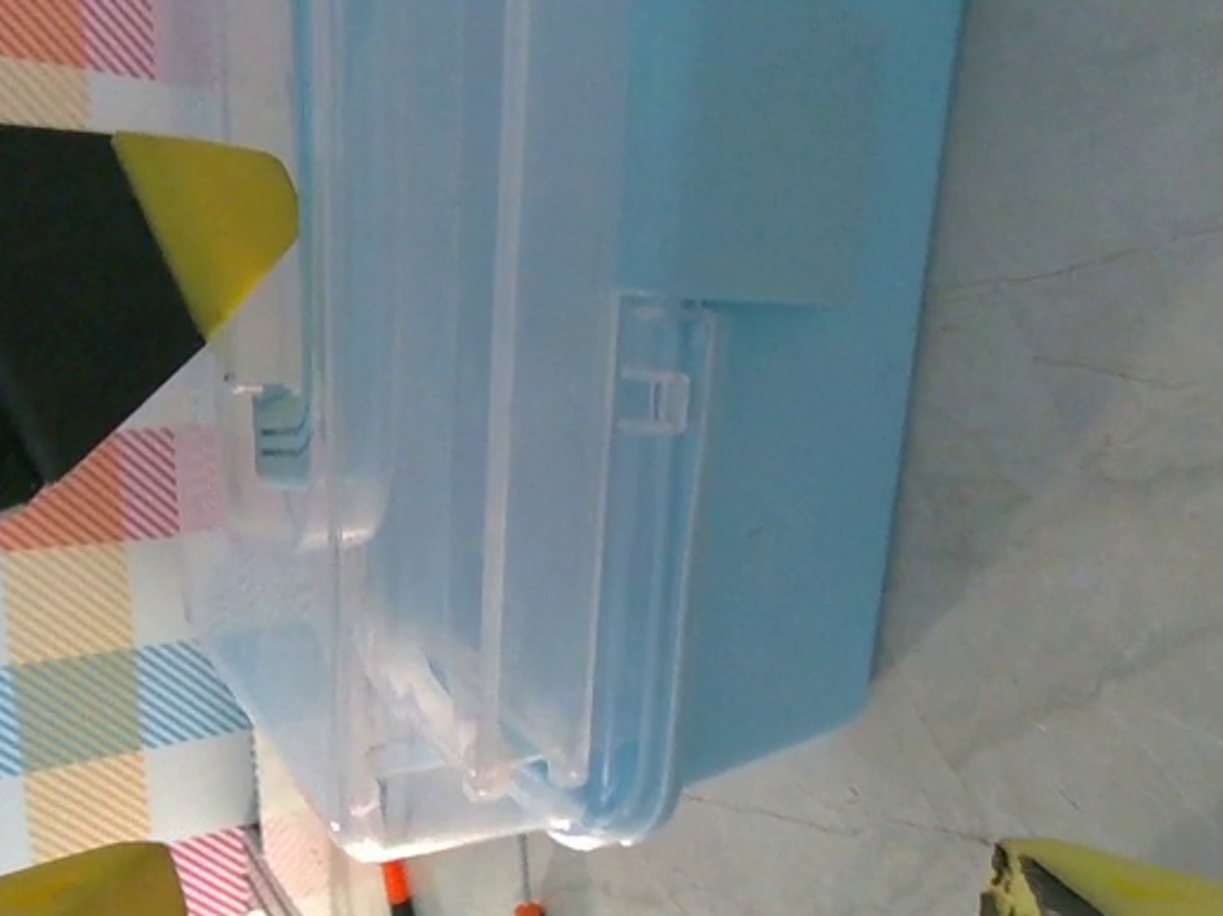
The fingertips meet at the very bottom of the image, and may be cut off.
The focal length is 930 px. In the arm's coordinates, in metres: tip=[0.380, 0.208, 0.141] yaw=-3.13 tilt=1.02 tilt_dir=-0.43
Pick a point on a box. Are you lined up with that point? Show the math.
Box: at (546, 482)
Going straight down, the gripper lands at: (1168, 695)
Error right in the picture ≈ -0.051 m
Error up in the picture ≈ 0.040 m
Picture right, in the arm's axes = (cos(yaw), sin(yaw)) = (cos(-3.13), sin(-3.13)) = (-1.000, -0.012)
Picture up, in the arm's axes = (-sin(yaw), cos(yaw)) = (0.012, -1.000)
Move = error right × picture right + error up × picture up = -0.051 × (-1.000, -0.012) + 0.040 × (0.012, -1.000) = (0.051, -0.039) m
Target = tip + move = (0.380, 0.208) + (0.051, -0.039) = (0.431, 0.169) m
Length of the move = √(0.051² + (-0.039)²) = 0.064 m
Lined up (within 0.02 m)? 0.064 ≥ 0.02, so no
